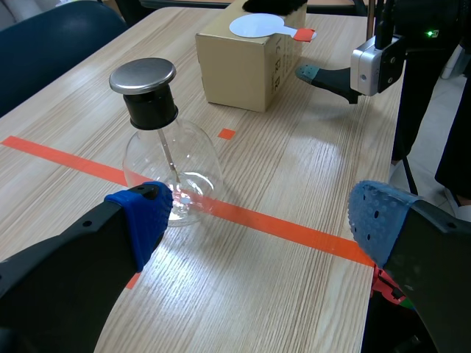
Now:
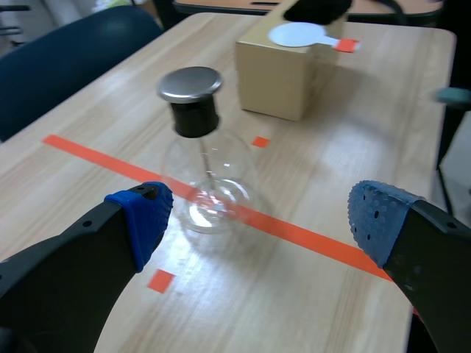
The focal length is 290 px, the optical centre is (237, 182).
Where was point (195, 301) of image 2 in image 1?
[163, 294]
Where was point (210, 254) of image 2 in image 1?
[178, 246]
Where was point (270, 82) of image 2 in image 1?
[233, 74]
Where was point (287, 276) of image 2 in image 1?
[254, 263]
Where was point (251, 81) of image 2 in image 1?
[215, 74]
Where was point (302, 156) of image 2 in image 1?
[267, 146]
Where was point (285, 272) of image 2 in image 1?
[252, 259]
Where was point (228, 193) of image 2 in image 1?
[194, 185]
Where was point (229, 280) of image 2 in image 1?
[197, 271]
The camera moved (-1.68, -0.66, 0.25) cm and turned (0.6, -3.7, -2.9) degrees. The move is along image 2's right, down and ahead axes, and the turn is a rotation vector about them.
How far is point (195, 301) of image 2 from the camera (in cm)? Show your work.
Same point in image 1: (163, 294)
Lens distortion: small
Corrected for the turn = (163, 294) rotated by (-0.6, 3.7, 2.9) degrees = (177, 292)
Shift in x = 177 - 195 = -18 px
Pixels from centre = 177 - 237 = -60 px
Depth = (focal length * move right - pixels from centre * move ahead) / shift = (290 * (-1.68) - (-60) * 0.25) / (-18) = (-487.2 - (-15)) / (-18) = -472.2 / (-18) = 26.2 cm
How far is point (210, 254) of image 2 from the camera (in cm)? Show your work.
Same point in image 1: (178, 246)
Lens distortion: small
Corrected for the turn = (178, 246) rotated by (-0.6, 3.7, 2.9) degrees = (194, 246)
Shift in x = 194 - 210 = -16 px
Pixels from centre = 194 - 237 = -43 px
Depth = (focal length * move right - pixels from centre * move ahead) / shift = (290 * (-1.68) - (-43) * 0.25) / (-16) = (-487.2 - (-10.75)) / (-16) = -476.45 / (-16) = 29.8 cm
